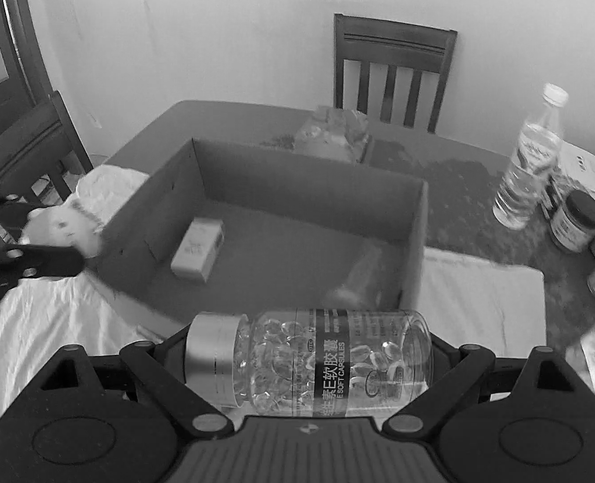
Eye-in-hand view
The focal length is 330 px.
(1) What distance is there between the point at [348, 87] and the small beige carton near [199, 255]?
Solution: 88.3 centimetres
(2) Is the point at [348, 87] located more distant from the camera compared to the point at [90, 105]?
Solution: No
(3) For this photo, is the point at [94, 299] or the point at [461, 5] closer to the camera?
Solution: The point at [94, 299]
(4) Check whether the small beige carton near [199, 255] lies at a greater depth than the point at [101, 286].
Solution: Yes
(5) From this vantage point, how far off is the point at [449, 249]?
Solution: 39.3 centimetres
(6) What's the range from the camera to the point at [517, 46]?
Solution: 72.9 centimetres
